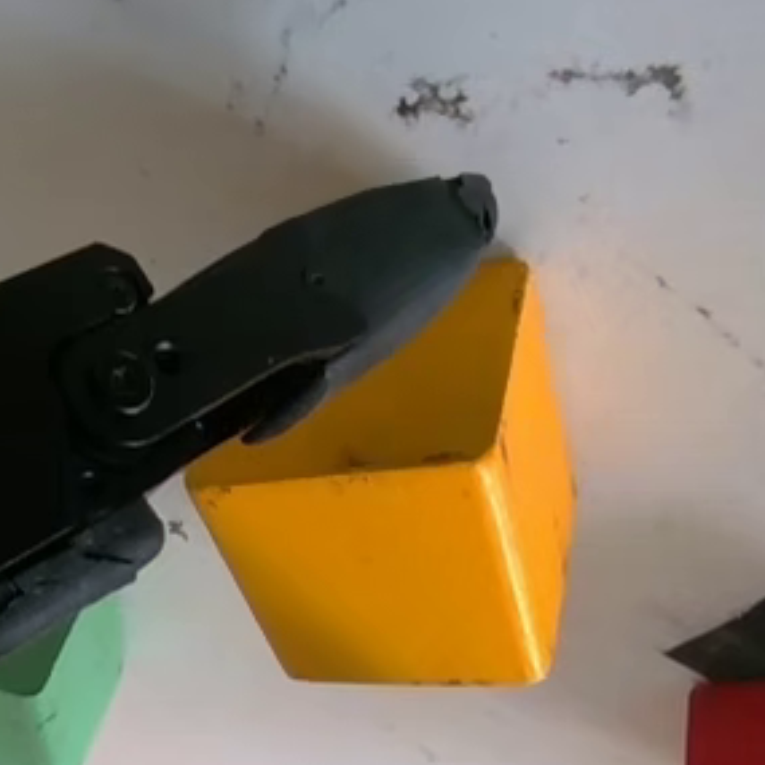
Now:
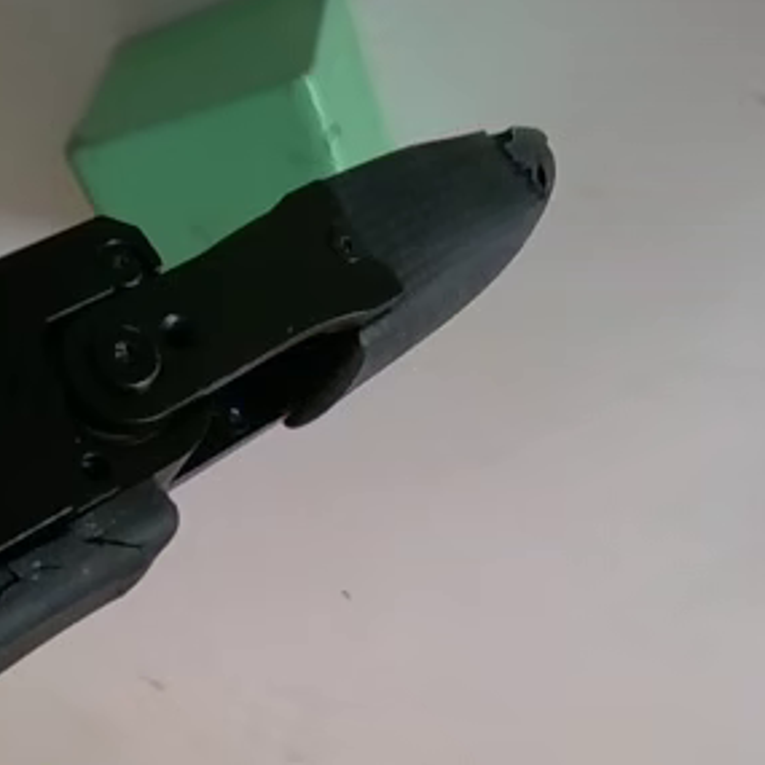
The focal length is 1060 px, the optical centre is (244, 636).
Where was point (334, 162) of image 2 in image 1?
[46, 744]
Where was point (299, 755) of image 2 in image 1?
out of view
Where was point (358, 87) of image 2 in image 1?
[100, 641]
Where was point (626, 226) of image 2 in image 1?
[285, 744]
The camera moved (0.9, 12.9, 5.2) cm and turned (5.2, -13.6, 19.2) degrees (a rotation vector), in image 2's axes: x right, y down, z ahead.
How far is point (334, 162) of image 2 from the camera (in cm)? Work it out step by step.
In image 1: (46, 744)
Lens distortion: small
Corrected for the turn = (46, 744) rotated by (-5.2, 13.6, -19.2) degrees = (357, 857)
Disparity in y = 857 - 162 = 695 px
Pixels from centre = 857 - 636 = 221 px
Depth = (focal length × move down - pixels from centre × move ahead) / disparity = (1060 × 12.9 - 221 × 5.2) / 695 = (13674 - 1149.2) / 695 = 12524.8 / 695 = 18.0 cm
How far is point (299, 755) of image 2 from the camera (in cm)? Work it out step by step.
In image 1: out of view, so can't triangulate
Depth by eye ≈ 42.1 cm
